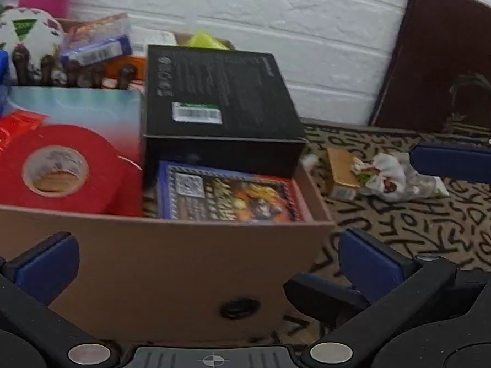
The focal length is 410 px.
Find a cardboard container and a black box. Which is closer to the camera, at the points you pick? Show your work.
Cardboard container: at (155, 280), depth ≈ 21.6 cm
Black box: at (216, 108), depth ≈ 25.9 cm
Comparison: 21.6 < 25.9
Answer: cardboard container
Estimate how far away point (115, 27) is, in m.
0.34
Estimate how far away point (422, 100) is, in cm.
64.0
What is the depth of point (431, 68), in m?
0.61
